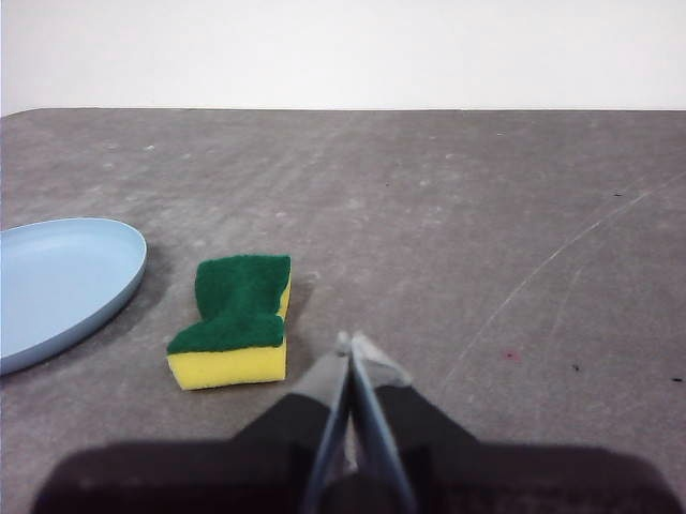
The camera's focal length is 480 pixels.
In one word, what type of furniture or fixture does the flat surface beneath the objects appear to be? Table
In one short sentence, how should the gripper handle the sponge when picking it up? The gripper should close gently around its sides, as the sponge is soft and compressible.
I'd like to know the distance between pixel (65, 387) and the spot @ (234, 317). Answer in a sentence. The actual distance between pixel (65, 387) and the spot @ (234, 317) is close to 0.12 m.
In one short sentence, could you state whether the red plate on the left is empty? The visible part of the plate is empty, but the plate is light blue rather than red.
